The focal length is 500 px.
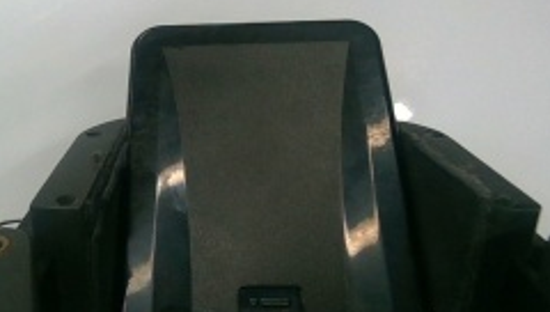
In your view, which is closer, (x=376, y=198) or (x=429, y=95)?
(x=376, y=198)

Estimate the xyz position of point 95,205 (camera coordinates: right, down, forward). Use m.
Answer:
(-0.025, 0.007, 0.067)

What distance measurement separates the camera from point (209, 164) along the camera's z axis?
8.3 cm

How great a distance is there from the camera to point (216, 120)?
0.086 metres

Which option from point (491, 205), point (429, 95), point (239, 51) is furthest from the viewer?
point (429, 95)

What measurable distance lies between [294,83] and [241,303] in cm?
4.0

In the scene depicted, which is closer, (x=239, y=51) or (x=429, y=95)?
(x=239, y=51)

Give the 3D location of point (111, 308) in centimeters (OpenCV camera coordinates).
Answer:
(-2.5, 2.3, 7.4)

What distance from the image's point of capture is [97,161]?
78mm

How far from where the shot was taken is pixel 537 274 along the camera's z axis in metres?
0.070

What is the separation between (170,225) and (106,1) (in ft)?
0.293

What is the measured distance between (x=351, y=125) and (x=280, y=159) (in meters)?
0.014

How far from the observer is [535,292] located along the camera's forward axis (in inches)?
2.72

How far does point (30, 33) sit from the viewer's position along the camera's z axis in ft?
0.433

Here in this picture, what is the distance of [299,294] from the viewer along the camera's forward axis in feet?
0.248

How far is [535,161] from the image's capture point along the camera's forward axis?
0.133 metres

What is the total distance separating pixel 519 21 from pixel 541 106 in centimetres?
2.8

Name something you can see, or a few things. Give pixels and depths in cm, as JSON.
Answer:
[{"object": "eraser", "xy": [260, 209], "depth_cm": 8.0}]
